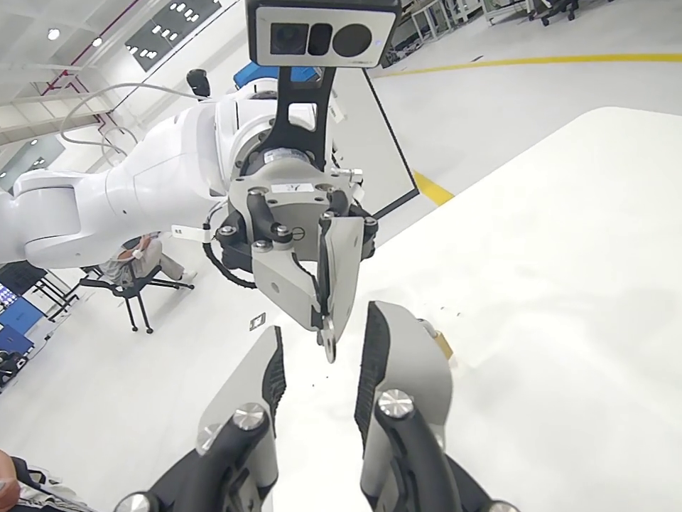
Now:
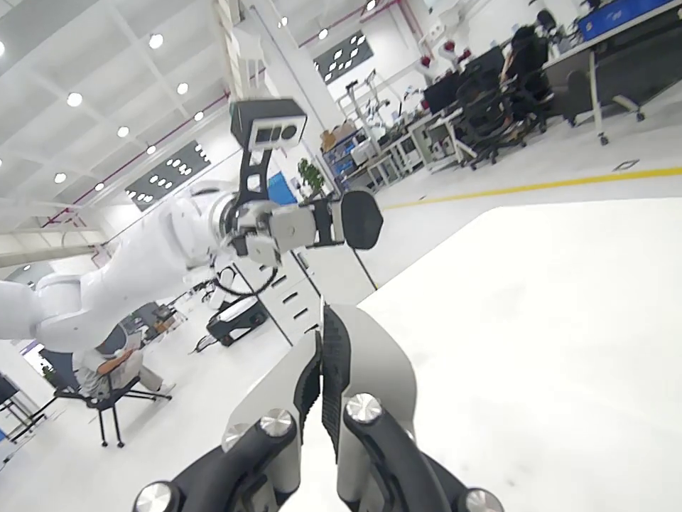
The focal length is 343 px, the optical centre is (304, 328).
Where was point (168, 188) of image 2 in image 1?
[173, 41]
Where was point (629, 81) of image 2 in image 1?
out of view
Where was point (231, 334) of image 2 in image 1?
hidden
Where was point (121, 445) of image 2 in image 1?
[150, 331]
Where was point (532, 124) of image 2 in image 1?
out of view
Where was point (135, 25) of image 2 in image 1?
out of view
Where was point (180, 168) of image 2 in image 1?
[186, 13]
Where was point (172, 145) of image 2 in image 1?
out of view
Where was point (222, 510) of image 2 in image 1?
on the gripper
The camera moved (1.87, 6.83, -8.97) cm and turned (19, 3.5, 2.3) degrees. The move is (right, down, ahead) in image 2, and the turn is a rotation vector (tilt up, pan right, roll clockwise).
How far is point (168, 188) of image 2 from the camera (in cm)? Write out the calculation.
In image 1: (173, 41)
Lens distortion: too large to triangulate
Depth ≈ 615.4 cm
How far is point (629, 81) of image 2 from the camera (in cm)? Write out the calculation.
In image 1: out of view, so can't triangulate
Depth ≈ 232.1 cm
